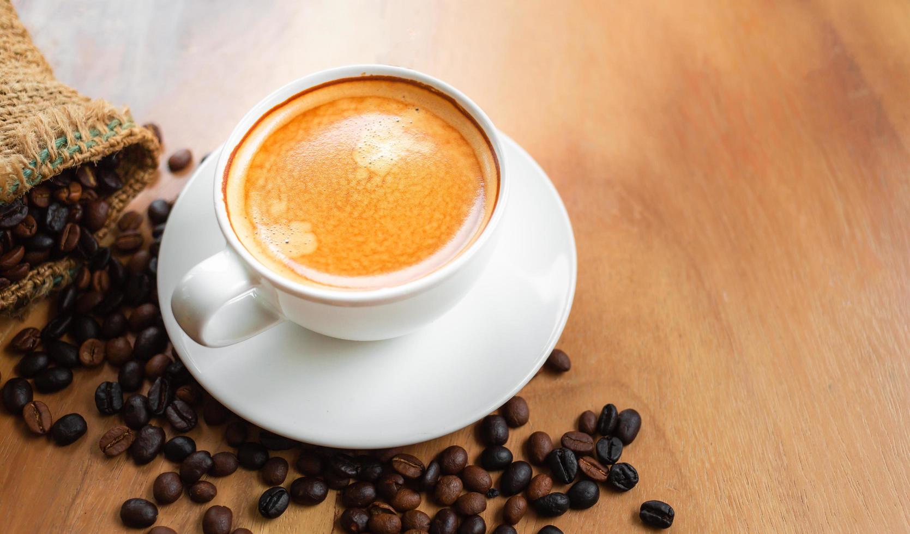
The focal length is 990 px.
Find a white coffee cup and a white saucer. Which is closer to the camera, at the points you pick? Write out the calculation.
White coffee cup: pixel (324, 310), depth ≈ 28.9 cm
White saucer: pixel (391, 368), depth ≈ 32.0 cm
Comparison: 28.9 < 32.0
Closer: white coffee cup
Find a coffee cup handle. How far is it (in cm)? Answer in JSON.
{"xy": [221, 302], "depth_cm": 28.3}
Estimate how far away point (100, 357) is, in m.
0.348
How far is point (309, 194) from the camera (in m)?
0.309
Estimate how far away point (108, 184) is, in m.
0.358
